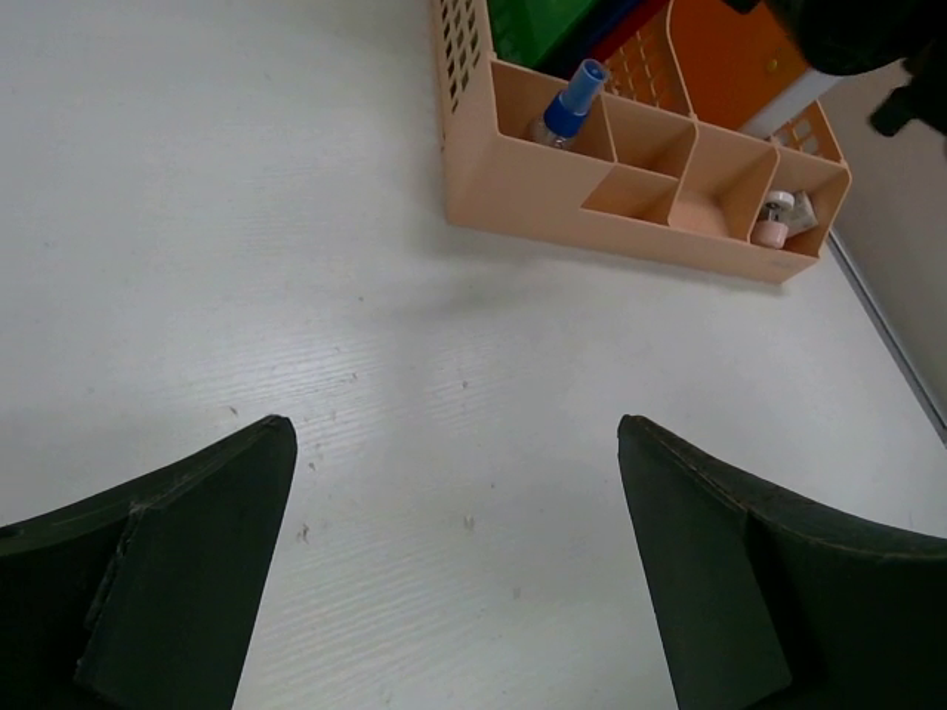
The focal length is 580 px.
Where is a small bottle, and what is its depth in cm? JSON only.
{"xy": [557, 129], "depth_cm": 34.9}
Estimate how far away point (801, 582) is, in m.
0.07
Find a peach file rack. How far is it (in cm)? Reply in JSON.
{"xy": [656, 184], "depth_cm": 40.2}
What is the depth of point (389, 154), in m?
0.40
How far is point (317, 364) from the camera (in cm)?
32.4
